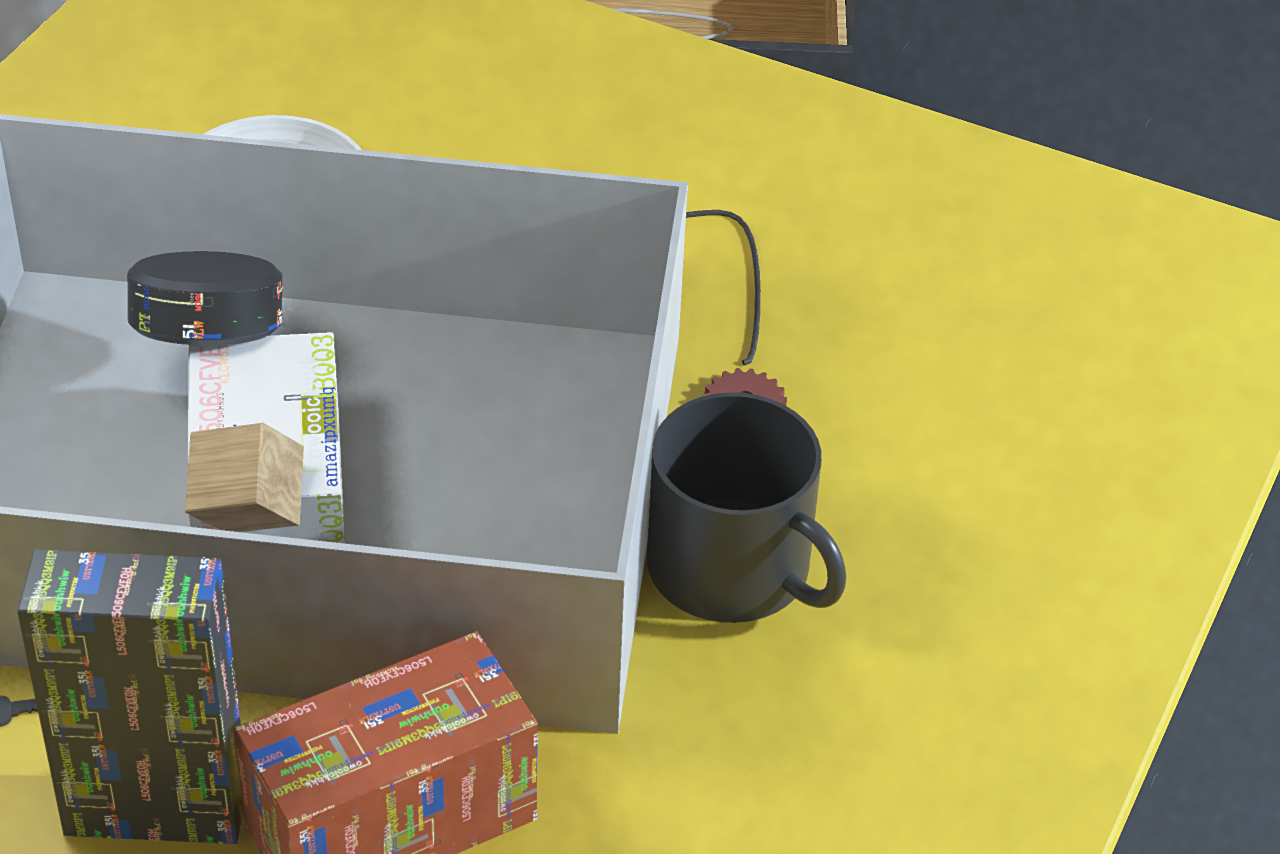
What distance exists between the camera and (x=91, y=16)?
178.9 cm

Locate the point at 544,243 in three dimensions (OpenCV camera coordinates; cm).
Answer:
(-5.5, -10.6, 154.3)

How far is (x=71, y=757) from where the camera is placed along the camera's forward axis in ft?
4.190

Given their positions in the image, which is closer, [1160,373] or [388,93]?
[1160,373]

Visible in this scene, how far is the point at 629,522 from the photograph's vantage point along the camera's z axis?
132.1 centimetres

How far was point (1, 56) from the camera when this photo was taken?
6.339 feet

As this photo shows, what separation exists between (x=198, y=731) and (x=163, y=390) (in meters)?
0.332

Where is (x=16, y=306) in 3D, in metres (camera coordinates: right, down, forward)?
(-0.369, -0.071, 1.585)

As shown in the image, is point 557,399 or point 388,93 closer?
point 557,399

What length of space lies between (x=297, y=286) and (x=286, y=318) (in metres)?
0.021

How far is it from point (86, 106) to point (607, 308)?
393 mm

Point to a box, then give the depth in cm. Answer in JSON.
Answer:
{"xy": [135, 694], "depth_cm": 124.1}

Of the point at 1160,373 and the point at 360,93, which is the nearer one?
the point at 1160,373

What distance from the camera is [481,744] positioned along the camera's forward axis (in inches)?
50.09

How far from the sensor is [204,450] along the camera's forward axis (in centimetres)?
137.2

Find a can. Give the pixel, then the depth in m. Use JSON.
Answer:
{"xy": [204, 298], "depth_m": 1.446}

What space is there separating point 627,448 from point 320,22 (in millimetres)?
445

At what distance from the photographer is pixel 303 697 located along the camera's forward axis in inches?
54.65

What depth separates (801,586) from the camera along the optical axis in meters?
1.421
